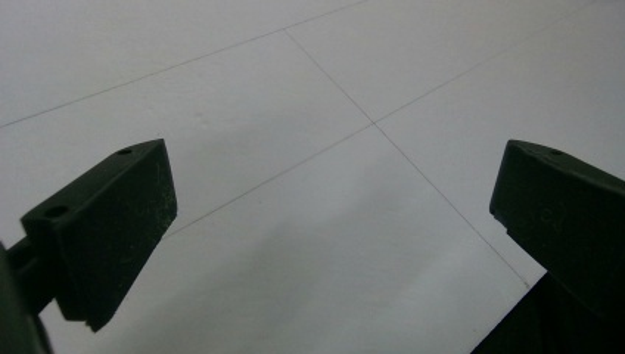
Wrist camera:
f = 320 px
Question: Along the viewing direction, how far away is the surface at [518, 109]? (in millimeters) Number only.
Answer: 197

Question: Along the viewing direction, how far away is the surface at [327, 134]? (in millimeters) Number only.
Answer: 173

Question: Along the viewing direction, how far away is the surface at [571, 216]? (in millimeters) Number only.
Answer: 65

Question: Along the viewing direction, how far away is the surface at [213, 132]? (in millimeters) Number only.
Answer: 165

Question: Along the viewing direction, how far away is the surface at [369, 133]? (in millimeters) Number only.
Answer: 177

